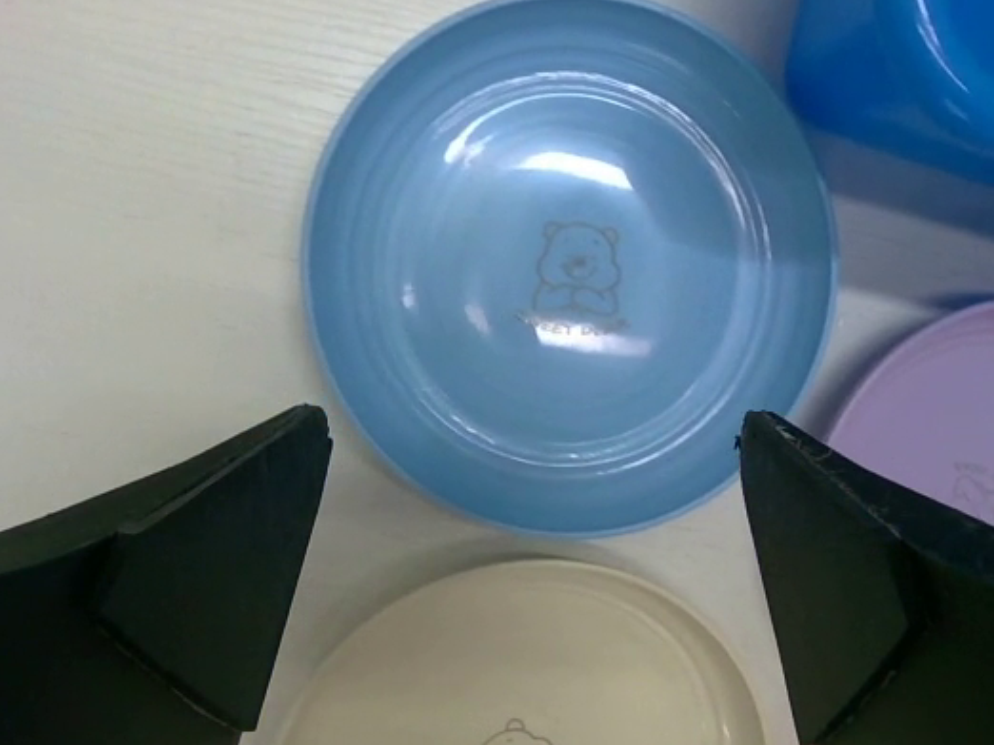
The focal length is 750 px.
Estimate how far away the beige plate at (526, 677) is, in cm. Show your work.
Physical size ≈ 16.6 cm
Edges: (318, 676), (739, 676)
Size in pixels = 739 - 318 = 421 px
Depth = focal length * physical size / size in pixels = 750 * 16.6 / 421 = 29.6 cm
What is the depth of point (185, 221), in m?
0.27
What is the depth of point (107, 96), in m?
0.26
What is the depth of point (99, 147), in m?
0.26
